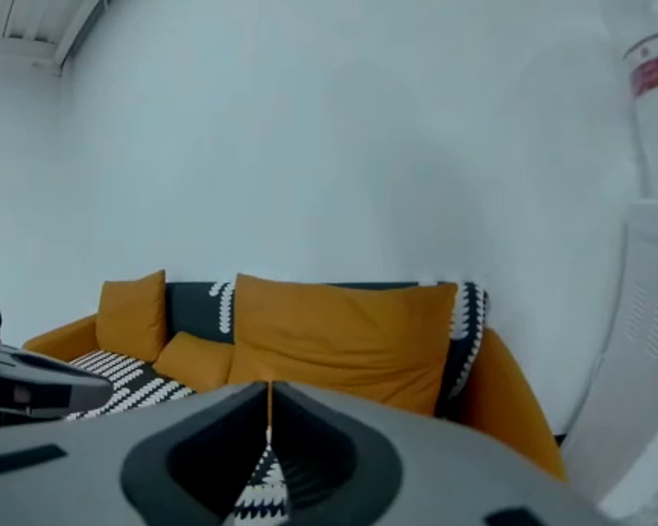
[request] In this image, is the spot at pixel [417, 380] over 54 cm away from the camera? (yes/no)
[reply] no
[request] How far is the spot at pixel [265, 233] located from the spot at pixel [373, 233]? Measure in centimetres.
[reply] Around 31.1 cm, point to point.
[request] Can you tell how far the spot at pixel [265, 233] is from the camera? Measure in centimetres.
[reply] 66.1 cm from the camera.
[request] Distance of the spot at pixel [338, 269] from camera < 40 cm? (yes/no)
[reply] no
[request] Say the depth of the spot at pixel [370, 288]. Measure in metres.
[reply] It's roughly 0.601 m from the lens.
